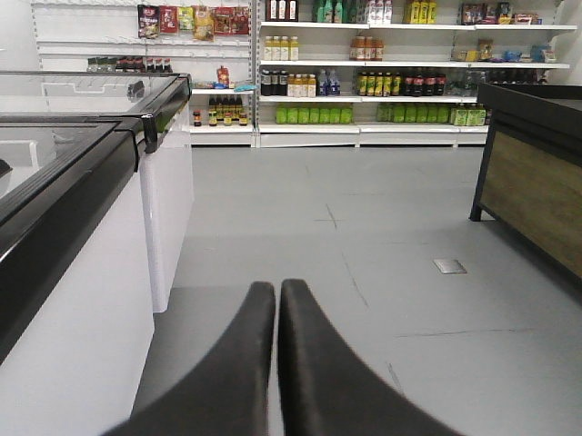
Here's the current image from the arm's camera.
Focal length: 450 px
(1) Report the depth value at the spot at (296, 240). Give it in metres. Leave out the unit.
Solution: 2.27
(2) Of the spot at (209, 223) and the spot at (492, 270), which lies nearer to the camera?
Solution: spot at (492, 270)
(3) What is the depth value of the spot at (172, 148)? Give it in metres. Leave out the unit.
Solution: 1.28
(4) So which is further, the spot at (565, 312) or the spot at (204, 245)?
Solution: spot at (204, 245)
(5) What is the distance between the camera and the spot at (94, 305)? Give it in metres. Leave out the unit.
Solution: 0.64
(6) Based on this photo, what's the distance between the spot at (172, 148) and the spot at (94, 305)? Give it in metres. Leave out the unit.
Solution: 0.71
(7) Now find how far the spot at (565, 312) is from the spot at (296, 240). Give it in metres. Leave out the unit.
Solution: 1.16
